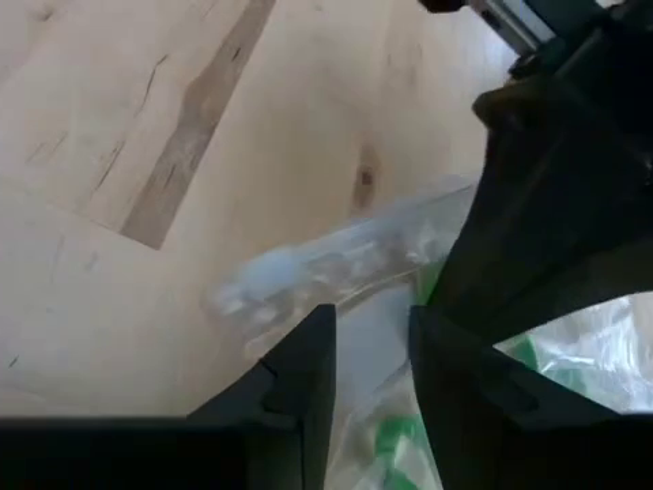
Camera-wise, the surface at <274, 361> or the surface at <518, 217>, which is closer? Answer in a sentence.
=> The surface at <274, 361> is nearer.
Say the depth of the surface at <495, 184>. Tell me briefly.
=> Looks like 11.6 cm.
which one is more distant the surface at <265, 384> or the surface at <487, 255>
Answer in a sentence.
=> The surface at <487, 255> is deeper.
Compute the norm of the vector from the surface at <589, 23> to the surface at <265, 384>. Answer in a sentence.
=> The distance is about 10.5 cm.
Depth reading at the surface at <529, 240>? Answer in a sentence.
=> It's roughly 11.5 cm from the lens.
